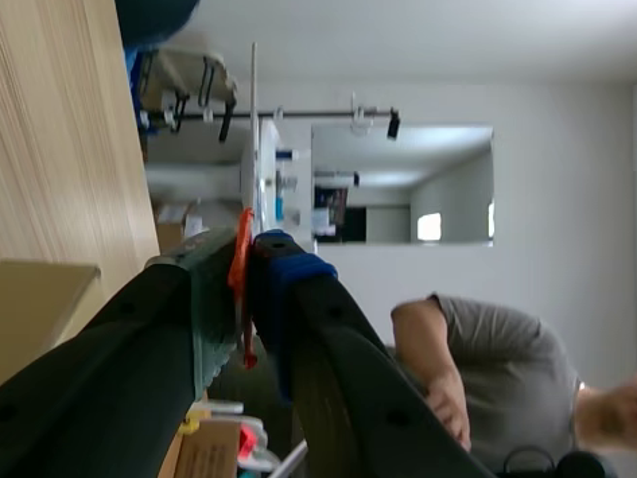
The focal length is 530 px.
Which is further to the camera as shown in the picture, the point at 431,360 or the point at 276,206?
the point at 276,206

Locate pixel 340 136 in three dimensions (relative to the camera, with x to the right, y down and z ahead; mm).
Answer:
(108, -521, 2685)

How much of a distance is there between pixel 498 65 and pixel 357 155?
0.808m

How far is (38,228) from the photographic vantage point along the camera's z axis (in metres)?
0.341

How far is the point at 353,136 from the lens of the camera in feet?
8.787

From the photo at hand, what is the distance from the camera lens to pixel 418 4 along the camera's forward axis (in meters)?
1.822

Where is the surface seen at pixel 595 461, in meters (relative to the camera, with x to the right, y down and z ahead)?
(0.489, 0.392, 0.943)

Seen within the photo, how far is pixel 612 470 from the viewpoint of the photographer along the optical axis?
943mm

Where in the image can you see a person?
(492, 344)

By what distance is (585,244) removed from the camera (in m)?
2.565

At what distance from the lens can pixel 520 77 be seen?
2.501 meters

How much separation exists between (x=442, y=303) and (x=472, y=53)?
63.03 inches

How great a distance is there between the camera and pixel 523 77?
8.205ft

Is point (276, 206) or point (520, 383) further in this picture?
point (276, 206)

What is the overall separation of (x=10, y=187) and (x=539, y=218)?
259.2 centimetres

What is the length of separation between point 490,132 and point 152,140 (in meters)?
1.631

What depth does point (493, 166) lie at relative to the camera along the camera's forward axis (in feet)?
8.484

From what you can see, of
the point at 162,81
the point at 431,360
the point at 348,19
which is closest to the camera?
the point at 431,360
